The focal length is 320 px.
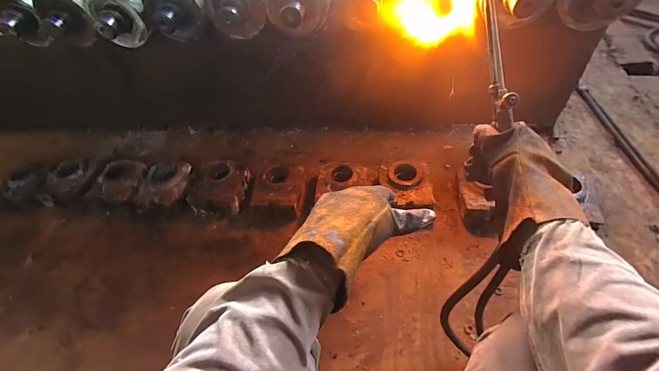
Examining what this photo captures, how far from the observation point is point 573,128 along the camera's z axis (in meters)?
1.098

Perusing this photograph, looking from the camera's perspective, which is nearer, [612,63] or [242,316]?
[242,316]

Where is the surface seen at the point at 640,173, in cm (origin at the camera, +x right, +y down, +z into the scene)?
(94.3, -3.8, 97.6)

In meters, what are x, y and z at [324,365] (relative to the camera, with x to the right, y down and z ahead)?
(-0.013, 0.428, 0.764)

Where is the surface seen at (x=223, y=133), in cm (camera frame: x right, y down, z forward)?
(-40.8, -20.0, 123.8)

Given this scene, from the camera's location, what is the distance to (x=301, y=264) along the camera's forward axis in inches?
13.06

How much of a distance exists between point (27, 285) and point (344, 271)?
3.300ft

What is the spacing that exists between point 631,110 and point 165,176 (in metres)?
1.594

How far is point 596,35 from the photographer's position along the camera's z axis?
839 millimetres

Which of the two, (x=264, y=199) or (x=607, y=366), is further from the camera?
(x=264, y=199)

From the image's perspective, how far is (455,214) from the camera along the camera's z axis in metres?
0.959

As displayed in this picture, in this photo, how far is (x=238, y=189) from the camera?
100.7 centimetres

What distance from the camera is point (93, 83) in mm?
1110

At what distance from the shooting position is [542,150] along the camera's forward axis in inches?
18.07

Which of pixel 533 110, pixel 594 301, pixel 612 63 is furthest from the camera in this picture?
pixel 612 63

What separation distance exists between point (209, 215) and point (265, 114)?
0.464 metres

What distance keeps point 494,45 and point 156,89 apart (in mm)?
1169

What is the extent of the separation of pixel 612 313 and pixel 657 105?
50.57 inches

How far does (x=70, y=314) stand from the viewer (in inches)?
32.78

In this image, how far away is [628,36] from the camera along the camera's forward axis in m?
1.315

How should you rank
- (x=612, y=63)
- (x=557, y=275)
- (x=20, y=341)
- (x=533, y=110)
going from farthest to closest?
(x=612, y=63)
(x=533, y=110)
(x=20, y=341)
(x=557, y=275)

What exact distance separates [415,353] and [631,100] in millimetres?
1173
